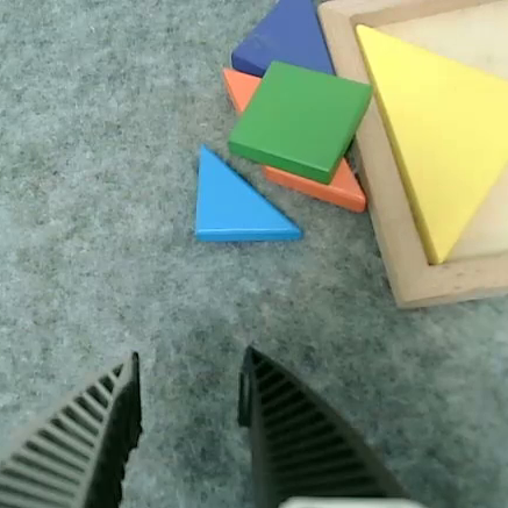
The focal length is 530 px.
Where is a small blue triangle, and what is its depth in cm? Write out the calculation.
Position in the image: (234, 212)
Edge pixels: (210, 239), (254, 188)
Apparent span = √((254 − 210)² + (239 − 188)²) = 67 px
Real span ≈ 2.1 cm
Distance from the camera = focal length × real span ÷ apparent span = 530 × 2.1 ÷ 67 = 16.6 cm
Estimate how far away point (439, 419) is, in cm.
13.9
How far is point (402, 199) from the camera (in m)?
0.152
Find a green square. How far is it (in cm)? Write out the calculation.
Position in the image: (298, 122)
Edge pixels: (250, 103), (352, 137)
Apparent span = √((352 − 250)² + (137 − 103)²) = 108 px
Real span ≈ 3.3 cm
Distance from the camera = focal length × real span ÷ apparent span = 530 × 3.3 ÷ 108 = 16.2 cm
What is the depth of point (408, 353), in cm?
14.5
